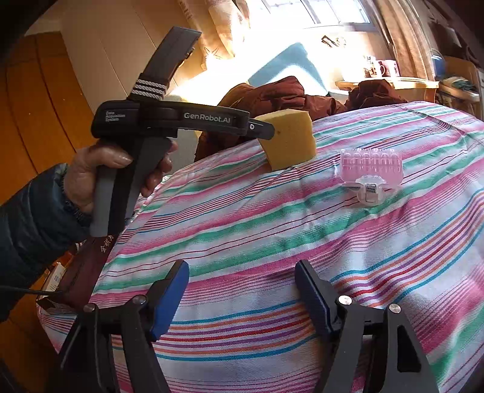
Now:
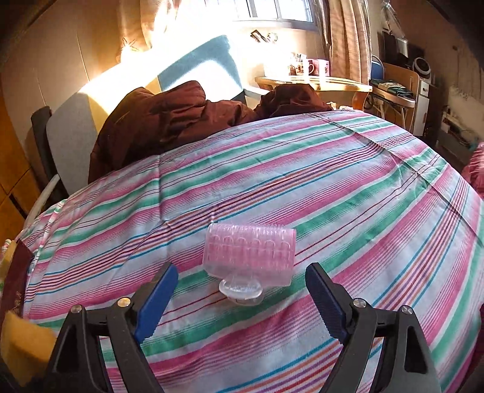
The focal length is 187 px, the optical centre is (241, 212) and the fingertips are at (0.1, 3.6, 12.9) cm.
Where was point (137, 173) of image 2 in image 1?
[254, 146]
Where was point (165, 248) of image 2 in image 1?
[297, 181]
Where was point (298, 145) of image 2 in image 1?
[386, 124]
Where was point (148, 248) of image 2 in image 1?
[281, 182]
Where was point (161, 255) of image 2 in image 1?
[294, 185]
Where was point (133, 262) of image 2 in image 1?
[267, 192]
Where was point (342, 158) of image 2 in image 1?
[421, 131]
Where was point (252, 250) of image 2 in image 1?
[374, 160]
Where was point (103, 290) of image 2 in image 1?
[233, 214]
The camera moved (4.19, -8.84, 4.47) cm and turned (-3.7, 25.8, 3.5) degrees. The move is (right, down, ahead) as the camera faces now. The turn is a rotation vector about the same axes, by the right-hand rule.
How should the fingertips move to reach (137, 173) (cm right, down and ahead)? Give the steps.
In image 1: (254, 146)
Lens distortion: noticeable, but triangulation still works here
With the camera's turn undone = (254, 146) rotated by (3.7, -25.8, -3.5) degrees = (160, 128)
Disparity in y = 128 - 173 = -45 px
Pixels from centre = 128 - 212 = -84 px
Depth = (focal length * move down - pixels from centre * move ahead) / disparity = (187 * (-8.84) - (-84) * 4.47) / (-45) = (-1653.08 - (-375.48)) / (-45) = -1277.6 / (-45) = 28.4 cm
Right of the camera ~ -18.1 cm
Down from the camera ~ -6.7 cm
From the fingertips = (right, down, depth) - fingertips = (-18.1, -6.7, 28.4) - (0.1, 3.6, 12.9) = (-18.2, -10.3, 15.5) cm
Between the fingers? no
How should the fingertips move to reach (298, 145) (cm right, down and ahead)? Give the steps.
In image 1: (386, 124)
Lens distortion: too large to triangulate
Estimated depth ~ 27.4 cm
Right of the camera ~ 9.1 cm
Down from the camera ~ -10.7 cm
From the fingertips = (right, down, depth) - fingertips = (9.1, -10.7, 27.4) - (0.1, 3.6, 12.9) = (9.0, -14.3, 14.5) cm
Between the fingers? no
